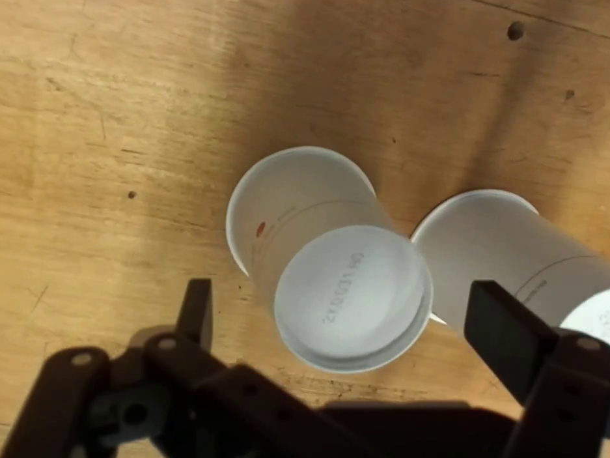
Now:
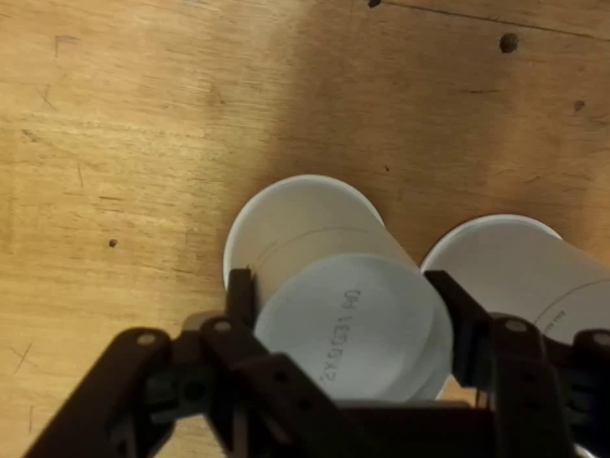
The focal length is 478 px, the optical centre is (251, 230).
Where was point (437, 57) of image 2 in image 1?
[450, 38]
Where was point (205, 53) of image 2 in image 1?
[233, 15]
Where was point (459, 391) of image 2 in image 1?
[434, 342]
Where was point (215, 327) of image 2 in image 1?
on the gripper
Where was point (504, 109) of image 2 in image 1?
[503, 93]
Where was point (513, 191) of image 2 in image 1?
[502, 168]
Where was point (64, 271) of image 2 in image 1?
[83, 219]
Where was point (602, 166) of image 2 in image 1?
[581, 151]
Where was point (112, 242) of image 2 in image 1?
[131, 194]
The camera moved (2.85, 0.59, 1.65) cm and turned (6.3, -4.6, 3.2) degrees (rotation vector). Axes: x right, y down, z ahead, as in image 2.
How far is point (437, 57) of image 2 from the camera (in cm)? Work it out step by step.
In image 1: (450, 38)
Lens distortion: small
With the camera's turn undone = (450, 38) rotated by (-6.3, 4.6, -3.2) degrees = (478, 79)
Disparity in x = 478 − 437 = 41 px
Pixels from centre = 478 − 251 = 227 px
Depth = (focal length × move right − pixels from centre × move ahead) ÷ disparity = (478 × 2.85 − 227 × 1.65) ÷ 41 = (1362.3 − 374.55) ÷ 41 = 987.75 ÷ 41 = 24.1 cm
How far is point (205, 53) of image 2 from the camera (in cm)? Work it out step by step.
In image 1: (233, 15)
Lens distortion: small
With the camera's turn undone = (233, 15) rotated by (-6.3, 4.6, -3.2) degrees = (261, 76)
Disparity in x = 261 − 205 = 56 px
Pixels from centre = 261 − 251 = 10 px
Depth = (focal length × move right − pixels from centre × move ahead) ÷ disparity = (478 × 2.85 − 10 × 1.65) ÷ 56 = (1362.3 − 16.5) ÷ 56 = 1345.8 ÷ 56 = 24.0 cm
